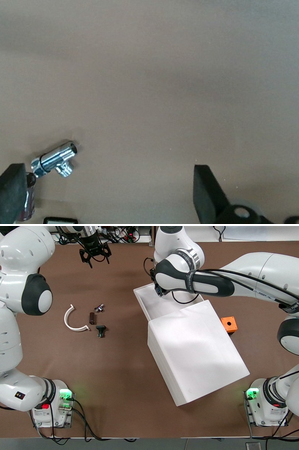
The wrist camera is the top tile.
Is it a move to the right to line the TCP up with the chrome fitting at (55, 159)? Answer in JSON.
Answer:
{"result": false}
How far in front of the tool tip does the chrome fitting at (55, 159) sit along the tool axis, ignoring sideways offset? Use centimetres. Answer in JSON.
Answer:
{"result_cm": 18.6}
